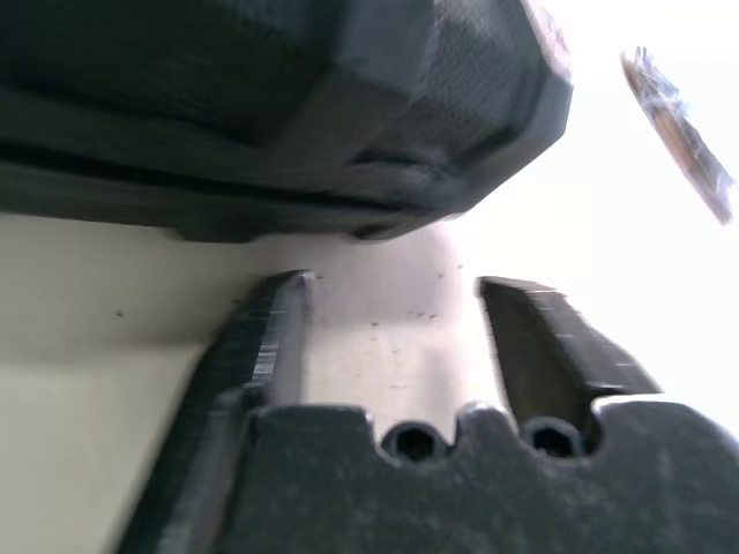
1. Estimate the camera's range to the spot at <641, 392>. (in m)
It's roughly 0.06 m from the lens.
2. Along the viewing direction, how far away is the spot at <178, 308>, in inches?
4 in or so.
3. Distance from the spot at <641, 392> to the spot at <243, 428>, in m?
My estimate is 0.06 m.
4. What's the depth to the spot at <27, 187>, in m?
Approximately 0.06 m.
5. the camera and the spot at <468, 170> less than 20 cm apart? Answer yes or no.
yes
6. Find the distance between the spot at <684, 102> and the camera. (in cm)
Estimated at 24 cm.
